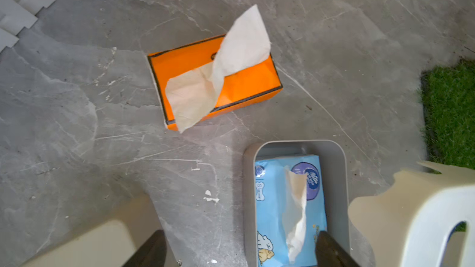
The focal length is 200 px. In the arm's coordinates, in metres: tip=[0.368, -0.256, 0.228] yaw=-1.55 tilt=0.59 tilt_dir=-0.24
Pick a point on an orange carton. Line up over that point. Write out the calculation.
Orange carton: at (254, 88)
Going straight down, the gripper lands at: (213, 178)
Offset right in the image ≈ 0.045 m
Offset up in the image ≈ 0.113 m
Image right, in the arm's axes = (cos(yaw), sin(yaw)) = (cos(-1.55), sin(-1.55)) = (0.021, -1.000)
Image up, in the arm's axes = (-sin(yaw), cos(yaw)) = (1.000, 0.021)
Move = offset right × image right + offset up × image up = 0.045 × (0.021, -1.000) + 0.113 × (1.000, 0.021) = (0.114, -0.043) m
Goal = tip + move = (0.368, -0.256) + (0.114, -0.043) = (0.482, -0.299) m
Distance to move = √(0.114² + (-0.043)²) = 0.122 m
Lined up already (within 0.02 m)? 0.122 ≥ 0.02, so no
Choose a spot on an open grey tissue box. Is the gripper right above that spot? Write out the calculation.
Open grey tissue box: at (336, 178)
Going straight down, the gripper lands at: (213, 178)
Offset right in the image ≈ 0.159 m
Offset up in the image ≈ 0.006 m
Image right, in the arm's axes = (cos(yaw), sin(yaw)) = (cos(-1.55), sin(-1.55)) = (0.021, -1.000)
Image up, in the arm's axes = (-sin(yaw), cos(yaw)) = (1.000, 0.021)
Move = offset right × image right + offset up × image up = 0.159 × (0.021, -1.000) + 0.006 × (1.000, 0.021) = (0.009, -0.159) m
Goal = tip + move = (0.368, -0.256) + (0.009, -0.159) = (0.377, -0.415) m
Distance to move = √(0.009² + (-0.159)²) = 0.159 m
Lined up (within 0.02 m)? 0.159 ≥ 0.02, so no
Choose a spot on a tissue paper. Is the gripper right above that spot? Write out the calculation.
Tissue paper: at (269, 219)
Going straight down, the gripper lands at: (213, 178)
Offset right in the image ≈ 0.068 m
Offset up in the image ≈ -0.040 m
Image right, in the arm's axes = (cos(yaw), sin(yaw)) = (cos(-1.55), sin(-1.55)) = (0.021, -1.000)
Image up, in the arm's axes = (-sin(yaw), cos(yaw)) = (1.000, 0.021)
Move = offset right × image right + offset up × image up = 0.068 × (0.021, -1.000) + (-0.040) × (1.000, 0.021) = (-0.039, -0.069) m
Goal = tip + move = (0.368, -0.256) + (-0.039, -0.069) = (0.329, -0.325) m
Distance to move = √((-0.039)² + (-0.069)²) = 0.079 m
Lined up (within 0.02 m)? 0.079 ≥ 0.02, so no
